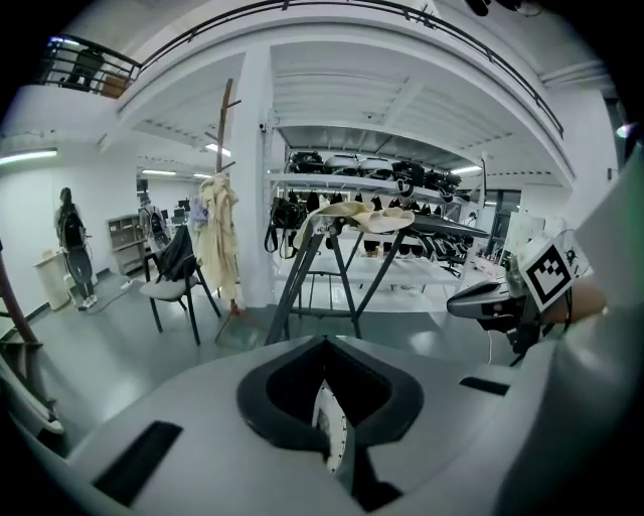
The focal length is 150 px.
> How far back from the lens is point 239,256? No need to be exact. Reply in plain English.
That's 117 cm.
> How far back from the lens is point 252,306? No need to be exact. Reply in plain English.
That's 136 cm.
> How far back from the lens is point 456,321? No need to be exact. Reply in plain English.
That's 121 cm.
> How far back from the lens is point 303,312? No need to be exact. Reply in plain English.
That's 58 cm.
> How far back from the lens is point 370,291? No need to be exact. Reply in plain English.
That's 51 cm.
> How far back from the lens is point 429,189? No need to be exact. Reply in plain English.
That's 102 cm.
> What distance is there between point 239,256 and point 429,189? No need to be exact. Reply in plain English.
About 165 cm.
